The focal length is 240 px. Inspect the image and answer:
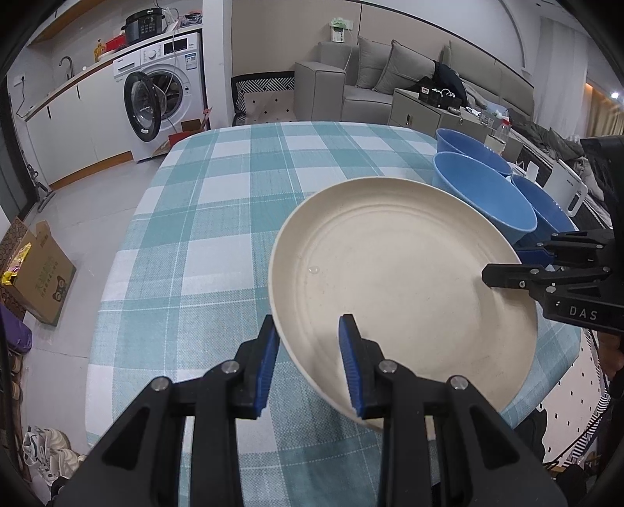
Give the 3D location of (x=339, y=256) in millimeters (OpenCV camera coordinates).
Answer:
(21, -2, 167)

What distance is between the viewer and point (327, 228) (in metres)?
0.174

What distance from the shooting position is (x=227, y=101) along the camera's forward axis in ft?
4.386

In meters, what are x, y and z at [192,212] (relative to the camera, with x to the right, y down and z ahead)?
(-0.161, -0.064, 0.294)

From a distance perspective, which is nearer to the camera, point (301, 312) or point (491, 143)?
point (301, 312)

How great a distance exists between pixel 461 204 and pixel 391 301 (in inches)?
4.59

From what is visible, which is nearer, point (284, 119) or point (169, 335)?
point (169, 335)

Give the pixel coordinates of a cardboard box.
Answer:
[35, 273]

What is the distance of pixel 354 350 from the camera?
0.090 metres

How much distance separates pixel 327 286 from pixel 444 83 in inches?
76.66

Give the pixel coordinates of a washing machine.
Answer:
[164, 101]

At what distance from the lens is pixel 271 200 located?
12.47 inches

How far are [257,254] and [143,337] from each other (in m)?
0.151

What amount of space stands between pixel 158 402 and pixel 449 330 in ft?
0.552

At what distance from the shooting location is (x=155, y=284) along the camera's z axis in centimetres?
21.8

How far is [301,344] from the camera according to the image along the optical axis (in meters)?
0.124

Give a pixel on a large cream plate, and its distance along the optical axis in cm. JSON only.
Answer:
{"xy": [402, 281], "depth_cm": 16.2}

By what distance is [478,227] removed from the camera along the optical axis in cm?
17.5

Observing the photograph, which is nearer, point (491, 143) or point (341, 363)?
point (341, 363)

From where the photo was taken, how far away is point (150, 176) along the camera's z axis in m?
1.196
